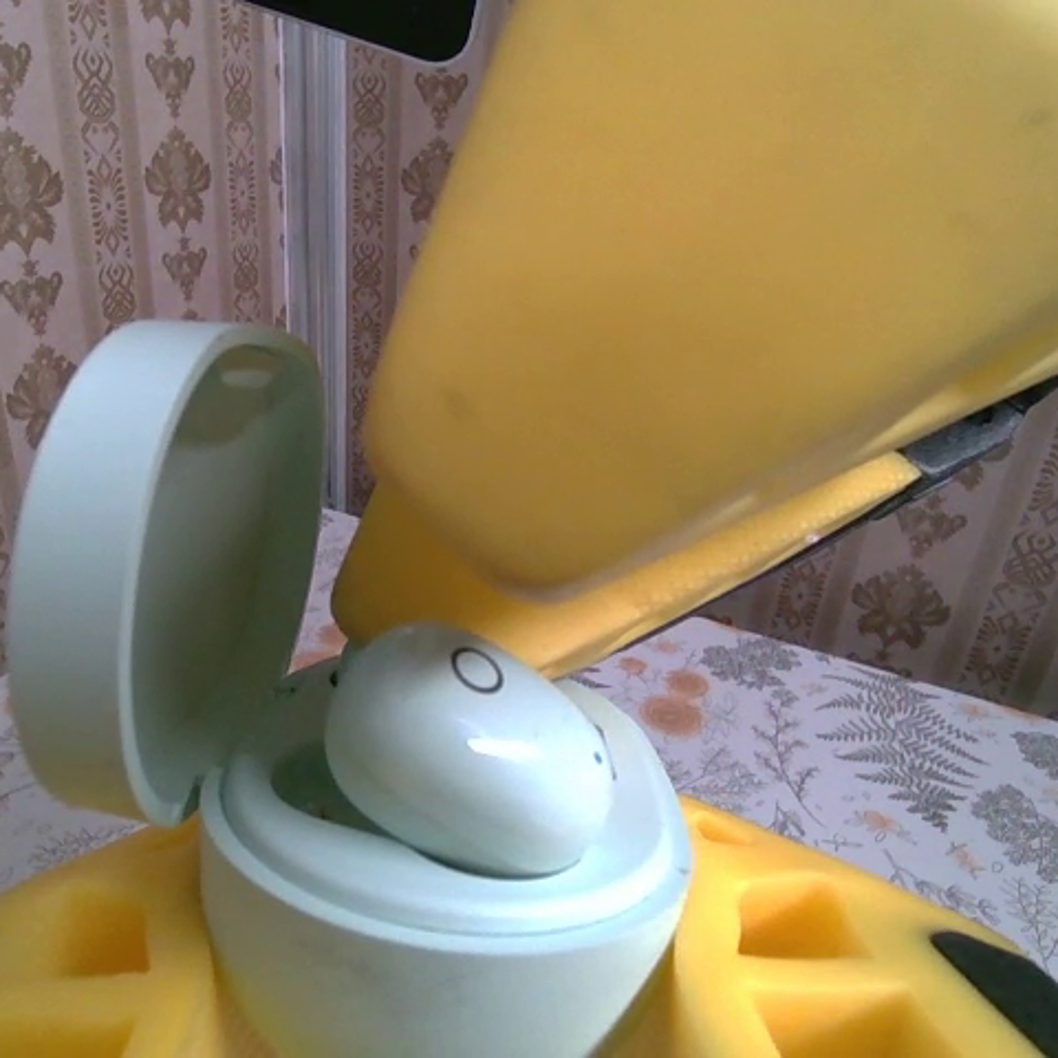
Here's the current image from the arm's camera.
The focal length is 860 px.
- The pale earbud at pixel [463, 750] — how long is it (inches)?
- 0.8 in
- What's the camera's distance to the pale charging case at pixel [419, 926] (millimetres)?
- 52 mm
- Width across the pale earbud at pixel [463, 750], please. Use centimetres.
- 1.5 cm
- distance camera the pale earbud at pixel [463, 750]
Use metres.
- 0.055 m
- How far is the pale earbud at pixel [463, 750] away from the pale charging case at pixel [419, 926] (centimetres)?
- 1.1 cm
